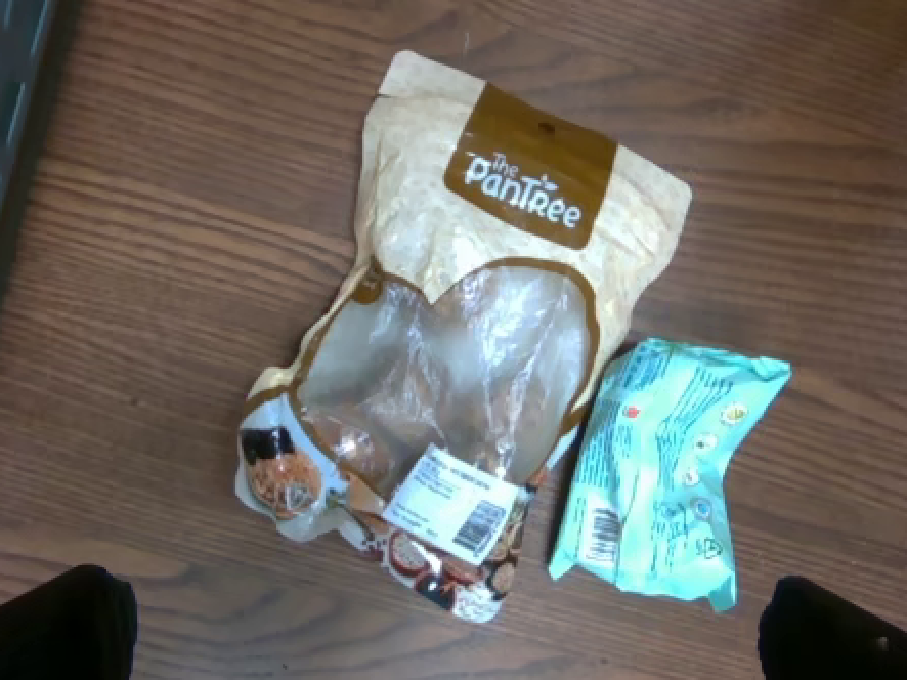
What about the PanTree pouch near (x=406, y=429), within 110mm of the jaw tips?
Nope.
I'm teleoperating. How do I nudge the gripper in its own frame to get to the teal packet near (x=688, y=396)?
Right: 107mm, down: 64mm, forward: 182mm.
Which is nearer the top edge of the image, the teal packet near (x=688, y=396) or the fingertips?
The teal packet near (x=688, y=396).
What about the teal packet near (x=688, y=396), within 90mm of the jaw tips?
Nope.
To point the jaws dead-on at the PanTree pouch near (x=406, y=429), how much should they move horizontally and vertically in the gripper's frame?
Left: 14mm, down: 72mm.
